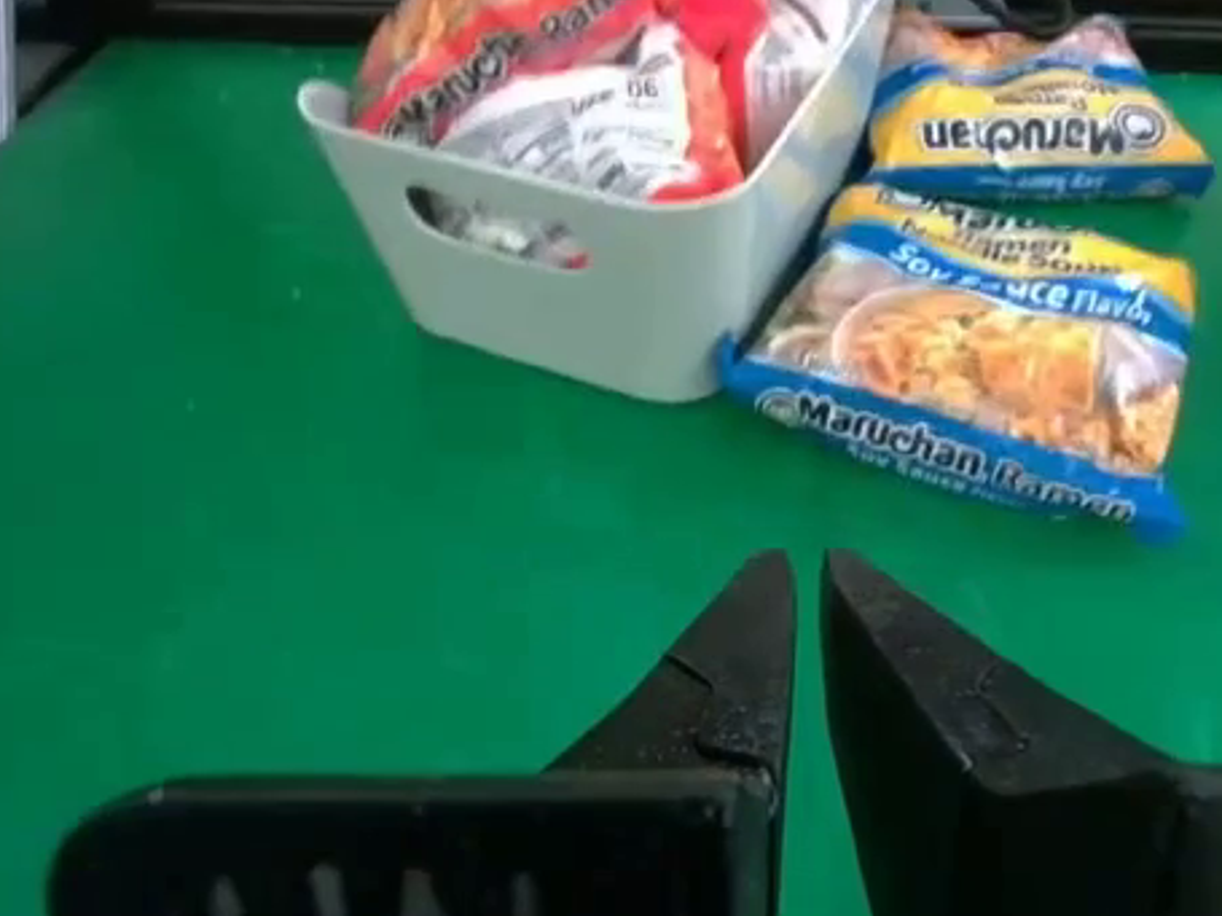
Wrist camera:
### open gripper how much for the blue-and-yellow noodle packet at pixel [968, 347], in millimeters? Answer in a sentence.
The real-world width of the blue-and-yellow noodle packet at pixel [968, 347] is close to 116mm.

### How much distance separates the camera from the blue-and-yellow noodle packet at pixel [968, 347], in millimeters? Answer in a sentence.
The blue-and-yellow noodle packet at pixel [968, 347] appears at a camera distance of 247mm.

